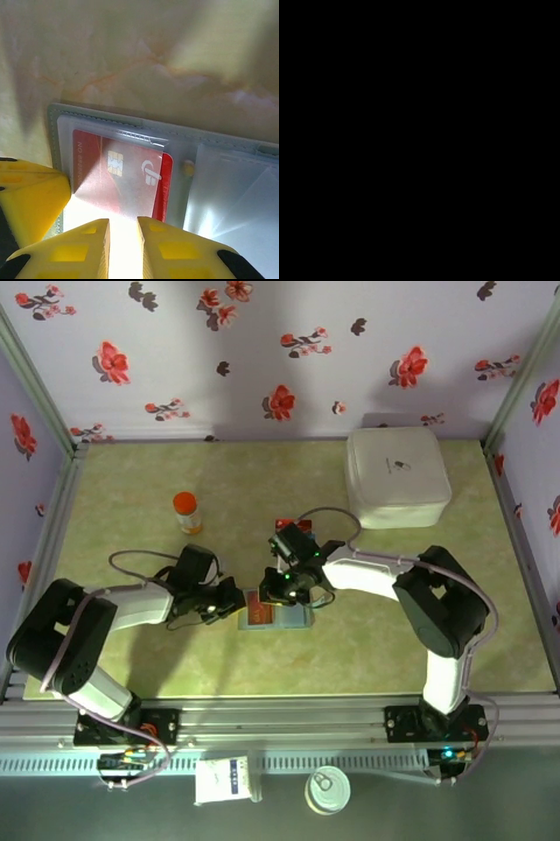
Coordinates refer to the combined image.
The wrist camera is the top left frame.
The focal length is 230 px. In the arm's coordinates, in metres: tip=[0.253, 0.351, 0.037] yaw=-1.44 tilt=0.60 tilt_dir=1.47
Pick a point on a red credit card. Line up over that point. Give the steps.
Red credit card: pixel (117, 175)
Where the gripper would land: (140, 210)
Offset right in the picture ≈ -0.012 m
Offset up in the picture ≈ 0.016 m
Picture right, in the arm's axes = (cos(yaw), sin(yaw)) = (cos(-1.44), sin(-1.44)) = (0.130, -0.991)
Picture up, in the arm's axes = (-sin(yaw), cos(yaw)) = (0.991, 0.130)
Move = offset right × picture right + offset up × picture up = -0.012 × (0.130, -0.991) + 0.016 × (0.991, 0.130) = (0.014, 0.014) m
New position = tip + move = (0.253, 0.351) + (0.014, 0.014) = (0.267, 0.365) m
Distance to move = √(0.014² + 0.014²) = 0.01980 m
Lined up to begin with (within 0.02 m)? 0.01980 < 0.02, so yes
